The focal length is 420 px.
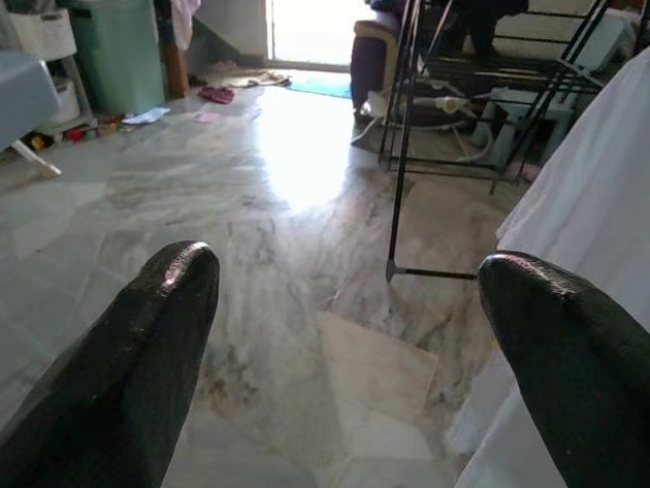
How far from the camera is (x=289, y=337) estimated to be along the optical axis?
1.028 m

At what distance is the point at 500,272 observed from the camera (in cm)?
9.4

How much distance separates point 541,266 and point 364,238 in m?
1.295

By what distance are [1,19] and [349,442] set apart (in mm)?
1821

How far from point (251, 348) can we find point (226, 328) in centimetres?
8.8

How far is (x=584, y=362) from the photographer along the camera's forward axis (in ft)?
0.217

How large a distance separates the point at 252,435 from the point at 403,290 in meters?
0.575

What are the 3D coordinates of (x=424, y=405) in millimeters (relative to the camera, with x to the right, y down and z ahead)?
(217, 354, 905)

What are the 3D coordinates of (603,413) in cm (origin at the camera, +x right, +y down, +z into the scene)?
(4.3, 2.6, 6.3)

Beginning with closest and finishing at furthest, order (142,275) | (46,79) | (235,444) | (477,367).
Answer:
(142,275) → (46,79) → (235,444) → (477,367)

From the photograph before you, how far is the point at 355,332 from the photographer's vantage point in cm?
105.4

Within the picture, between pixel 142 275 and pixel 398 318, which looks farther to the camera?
pixel 398 318

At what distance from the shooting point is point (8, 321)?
1001 millimetres

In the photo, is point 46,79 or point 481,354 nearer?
point 46,79

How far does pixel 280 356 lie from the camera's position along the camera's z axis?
3.219ft

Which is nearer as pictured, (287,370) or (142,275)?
(142,275)

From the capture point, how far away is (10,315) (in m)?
1.015

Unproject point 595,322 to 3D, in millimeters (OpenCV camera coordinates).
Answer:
(44, 13, 66)

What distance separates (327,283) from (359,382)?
0.332m

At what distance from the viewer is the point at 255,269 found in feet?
3.997

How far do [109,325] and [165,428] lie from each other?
0.84 inches

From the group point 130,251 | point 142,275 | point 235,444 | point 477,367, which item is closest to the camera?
point 142,275

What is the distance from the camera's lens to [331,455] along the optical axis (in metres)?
0.813
